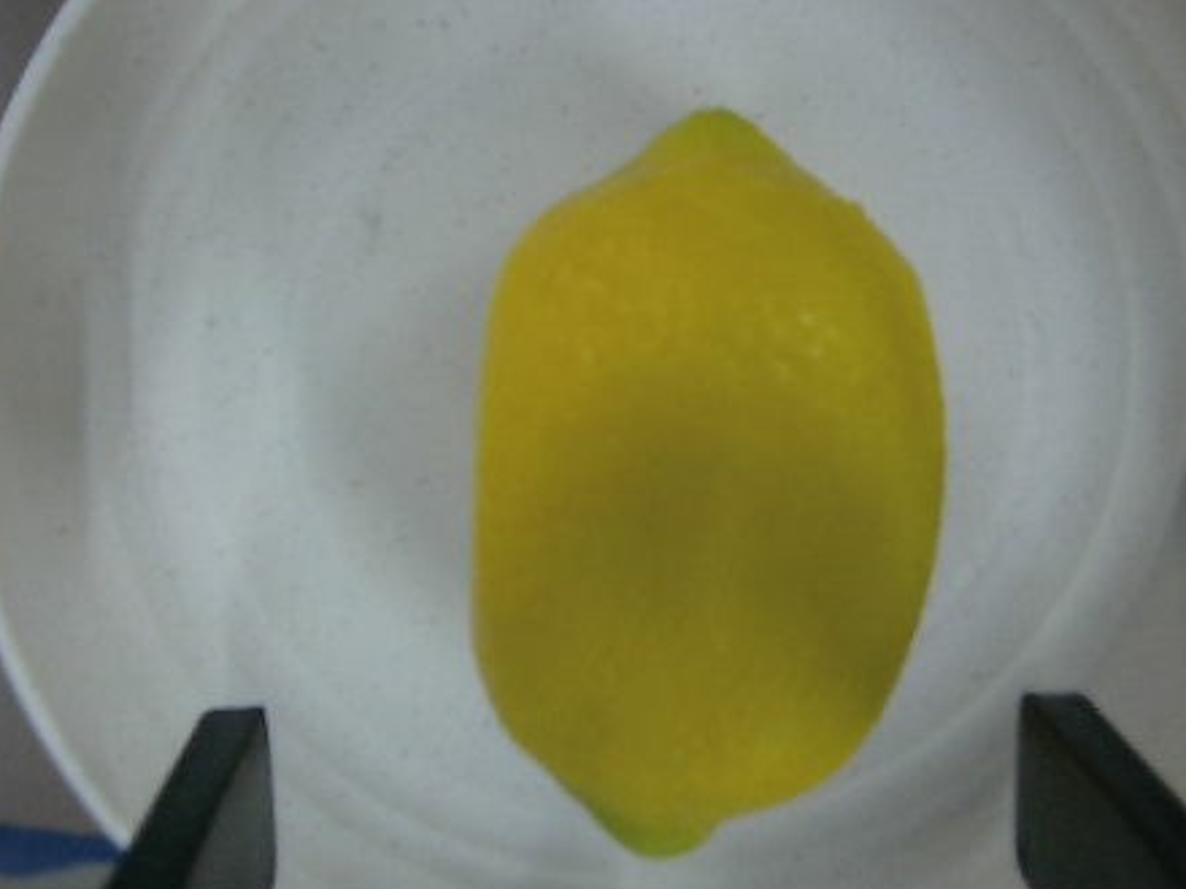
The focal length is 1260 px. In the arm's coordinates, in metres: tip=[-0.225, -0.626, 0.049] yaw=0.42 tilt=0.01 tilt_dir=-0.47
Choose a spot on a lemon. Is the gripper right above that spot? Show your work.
Lemon: at (714, 414)
Going straight down, the gripper lands at: (635, 730)
Error right in the image ≈ 0.008 m
Error up in the image ≈ 0.046 m
Image right, in the arm's axes = (cos(yaw), sin(yaw)) = (cos(0.42), sin(0.42)) = (0.913, 0.408)
Image up, in the arm's axes = (-sin(yaw), cos(yaw)) = (-0.408, 0.913)
Move = error right × image right + error up × image up = 0.008 × (0.913, 0.408) + 0.046 × (-0.408, 0.913) = (-0.011, 0.045) m
Target = tip + move = (-0.225, -0.626) + (-0.011, 0.045) = (-0.236, -0.581) m
Length of the move = √((-0.011)² + 0.045²) = 0.046 m
Lined up (within 0.02 m)? 0.046 ≥ 0.02, so no
